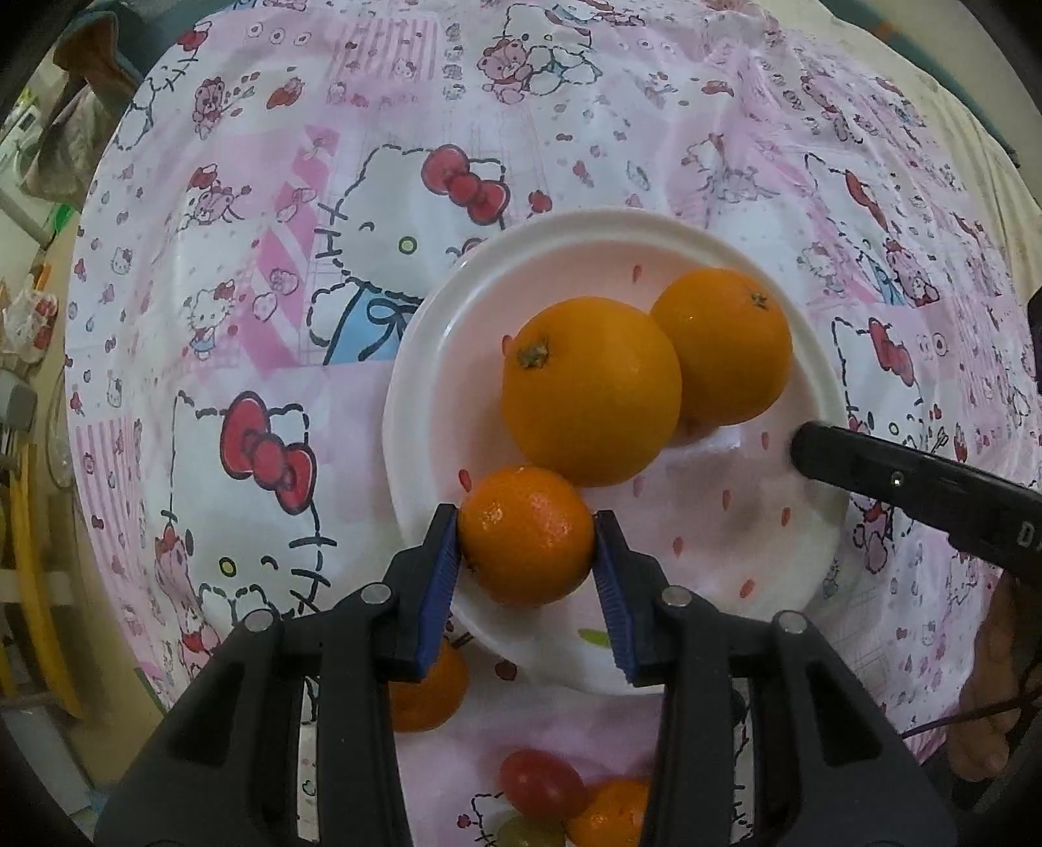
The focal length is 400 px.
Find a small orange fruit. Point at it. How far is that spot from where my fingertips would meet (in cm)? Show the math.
Where the fingertips would meet: at (522, 522), depth: about 13.1 cm
Small orange fruit: at (526, 528), depth: about 10.0 cm
Ahead = object depth - fingertip depth = 10.0 - 13.1 = -3.1 cm
Right of the fingertips: about 0.1 cm
Down from the fingertips: about -0.7 cm
Total distance = sqrt(ahead^2 + right^2 + down^2) = sqrt((-3.1)^2 + 0.1^2 + (-0.7)^2) = 3.2 cm
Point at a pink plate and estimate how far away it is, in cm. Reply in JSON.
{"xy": [736, 528], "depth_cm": 15.3}
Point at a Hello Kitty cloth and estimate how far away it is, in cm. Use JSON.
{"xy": [301, 169], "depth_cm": 16.4}
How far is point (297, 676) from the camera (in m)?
0.061
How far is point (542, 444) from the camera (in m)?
0.121
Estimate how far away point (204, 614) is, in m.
0.106
